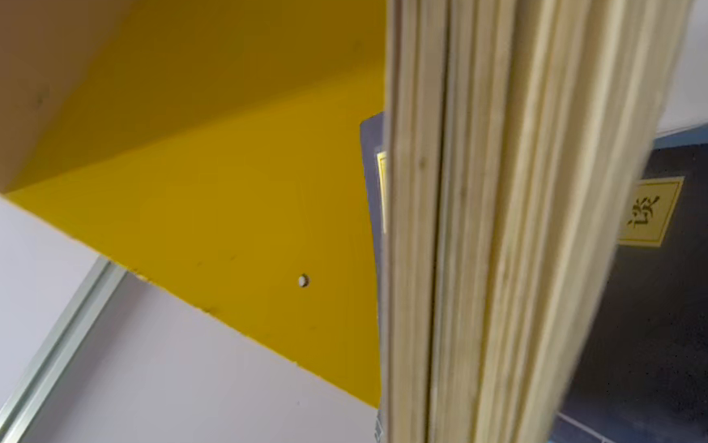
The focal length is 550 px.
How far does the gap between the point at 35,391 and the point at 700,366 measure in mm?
627

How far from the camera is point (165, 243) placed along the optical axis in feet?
0.881

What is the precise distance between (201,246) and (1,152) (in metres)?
0.081

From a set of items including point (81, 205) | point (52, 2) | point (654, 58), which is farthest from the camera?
point (81, 205)

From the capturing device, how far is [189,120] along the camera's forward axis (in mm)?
278

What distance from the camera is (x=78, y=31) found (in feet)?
0.800

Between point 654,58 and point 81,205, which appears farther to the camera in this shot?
point 81,205

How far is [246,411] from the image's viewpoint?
0.661 meters

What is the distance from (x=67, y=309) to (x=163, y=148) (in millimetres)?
410

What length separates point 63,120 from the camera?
262mm

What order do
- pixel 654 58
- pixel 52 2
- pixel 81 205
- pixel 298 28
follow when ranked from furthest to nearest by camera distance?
1. pixel 298 28
2. pixel 81 205
3. pixel 52 2
4. pixel 654 58

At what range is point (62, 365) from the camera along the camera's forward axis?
0.601 metres

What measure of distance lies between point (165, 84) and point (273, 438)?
49.6cm

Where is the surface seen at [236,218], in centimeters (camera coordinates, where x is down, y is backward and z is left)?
(0.0, -28.0, 5.4)

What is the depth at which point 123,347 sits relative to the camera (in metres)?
0.635

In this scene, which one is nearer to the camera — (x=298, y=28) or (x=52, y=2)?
(x=52, y=2)

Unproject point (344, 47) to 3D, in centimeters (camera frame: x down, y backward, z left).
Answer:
(-8.5, -30.8, 0.2)

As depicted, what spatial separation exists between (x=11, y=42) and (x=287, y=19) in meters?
0.128

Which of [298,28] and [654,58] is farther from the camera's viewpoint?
[298,28]

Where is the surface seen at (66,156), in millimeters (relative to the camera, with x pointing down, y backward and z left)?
(-24, -260, 120)

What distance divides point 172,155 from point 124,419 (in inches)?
18.23

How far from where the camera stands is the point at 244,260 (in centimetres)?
27.8

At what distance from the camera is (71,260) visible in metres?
0.625
